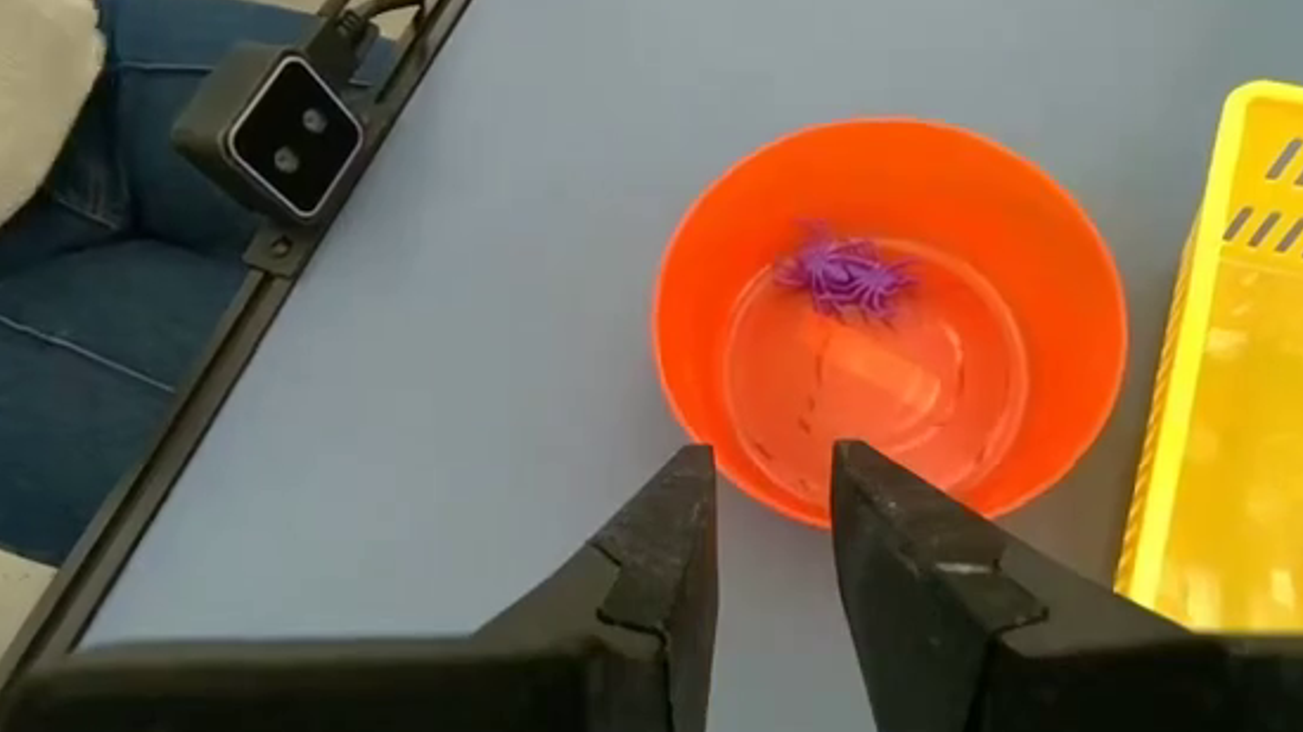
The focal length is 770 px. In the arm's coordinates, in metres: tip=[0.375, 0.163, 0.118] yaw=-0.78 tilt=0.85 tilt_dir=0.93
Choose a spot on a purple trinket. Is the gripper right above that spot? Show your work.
Purple trinket: at (844, 273)
Spot straight below the gripper: (798, 618)
Error right in the image ≈ 0.021 m
Error up in the image ≈ 0.102 m
Image right, in the arm's axes = (cos(yaw), sin(yaw)) = (cos(-0.78), sin(-0.78)) = (0.711, -0.703)
Image up, in the arm's axes = (-sin(yaw), cos(yaw)) = (0.703, 0.711)
Move = error right * image right + error up * image up = 0.021 * (0.711, -0.703) + 0.102 * (0.703, 0.711) = (0.087, 0.058) m
Goal = tip + move = (0.375, 0.163) + (0.087, 0.058) = (0.462, 0.221) m
Length of the move = sqrt(0.087^2 + 0.058^2) = 0.105 m
Lined up (within 0.02 m)? 0.105 >= 0.02, so no
